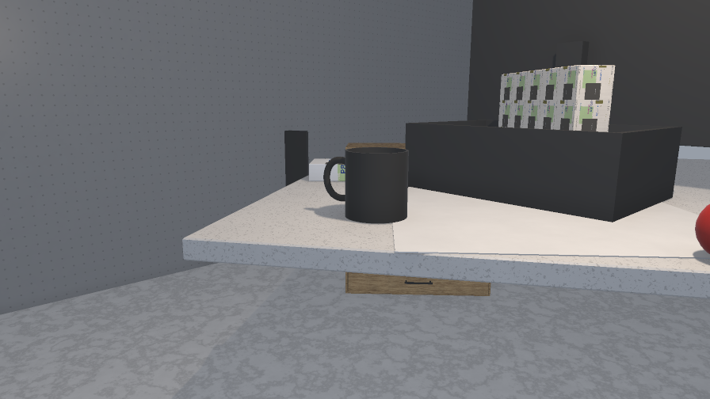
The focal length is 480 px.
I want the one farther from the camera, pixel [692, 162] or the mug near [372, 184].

pixel [692, 162]

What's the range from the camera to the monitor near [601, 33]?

96.1 centimetres

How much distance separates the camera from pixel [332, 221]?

65.9 centimetres

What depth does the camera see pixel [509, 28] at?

112.1 centimetres

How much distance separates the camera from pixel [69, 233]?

246.2 centimetres

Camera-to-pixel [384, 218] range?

64.2 centimetres

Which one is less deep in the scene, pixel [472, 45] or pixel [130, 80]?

pixel [472, 45]

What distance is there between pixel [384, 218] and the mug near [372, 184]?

5.0 centimetres

